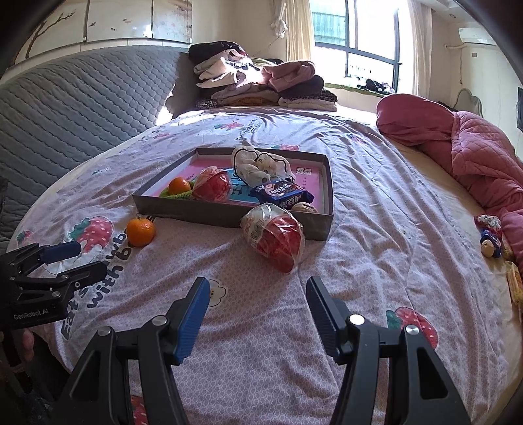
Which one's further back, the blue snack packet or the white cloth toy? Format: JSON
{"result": "white cloth toy"}
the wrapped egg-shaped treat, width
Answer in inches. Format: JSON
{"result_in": 3}
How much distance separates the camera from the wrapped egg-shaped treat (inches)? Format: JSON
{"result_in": 7}
